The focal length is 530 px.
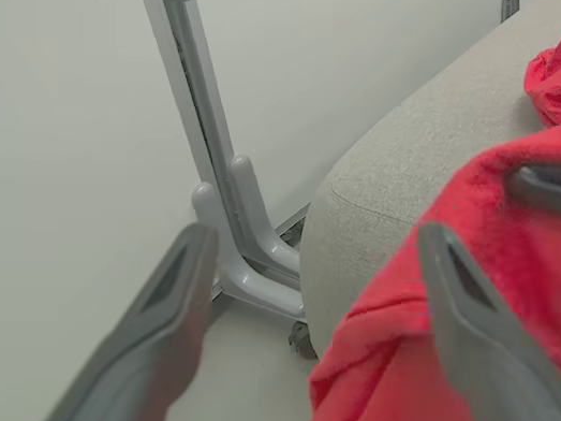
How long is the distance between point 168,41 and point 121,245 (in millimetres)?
257

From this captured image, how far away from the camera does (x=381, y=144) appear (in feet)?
1.716

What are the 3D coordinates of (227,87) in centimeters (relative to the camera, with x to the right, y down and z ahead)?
(-7.1, -17.3, 74.7)

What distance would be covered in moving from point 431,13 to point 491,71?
0.633 m

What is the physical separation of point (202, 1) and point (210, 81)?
0.101m

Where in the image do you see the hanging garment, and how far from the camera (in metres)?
(558,284), 0.124 metres

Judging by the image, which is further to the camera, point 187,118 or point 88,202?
point 187,118

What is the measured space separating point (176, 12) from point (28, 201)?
28.3 cm

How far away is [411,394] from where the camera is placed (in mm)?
123

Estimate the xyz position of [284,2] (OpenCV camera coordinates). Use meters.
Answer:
(0.009, -0.312, 0.786)

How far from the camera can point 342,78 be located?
94.6 centimetres

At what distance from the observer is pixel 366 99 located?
1.026 metres

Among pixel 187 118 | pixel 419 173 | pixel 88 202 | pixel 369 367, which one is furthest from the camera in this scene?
pixel 187 118

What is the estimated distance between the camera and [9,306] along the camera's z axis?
581mm

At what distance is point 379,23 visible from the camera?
99.5 cm

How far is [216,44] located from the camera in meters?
0.713

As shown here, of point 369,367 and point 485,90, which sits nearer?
point 369,367

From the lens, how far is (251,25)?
748mm
